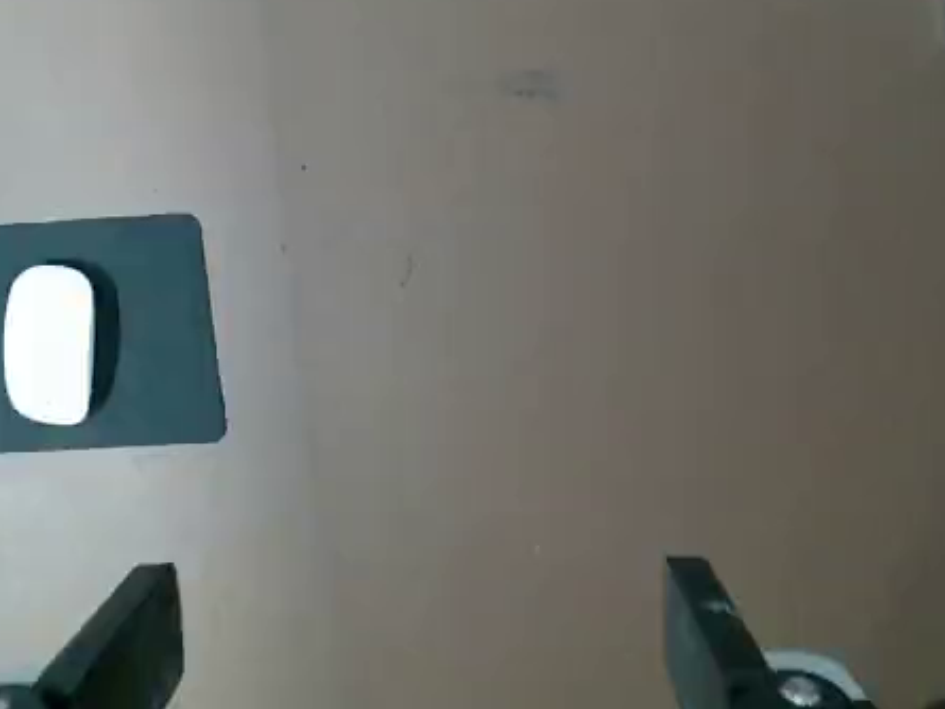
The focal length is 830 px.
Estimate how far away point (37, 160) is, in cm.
55.8
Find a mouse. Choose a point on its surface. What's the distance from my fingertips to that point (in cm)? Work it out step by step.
Where the fingertips would meet: at (429, 565), depth ≈ 15.6 cm
Mouse: at (49, 310), depth ≈ 55.3 cm
Forward = object depth − fingertip depth = 55.3 − 15.6 = 39.7 cm
Right of the fingertips ≈ -27.8 cm
Down from the fingertips ≈ -3.2 cm
Distance = √(forward² + right² + down²) = √(39.7² + (-27.8)² + (-3.2)²) = 48.6 cm
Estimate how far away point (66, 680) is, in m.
0.105
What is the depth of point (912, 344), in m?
0.565
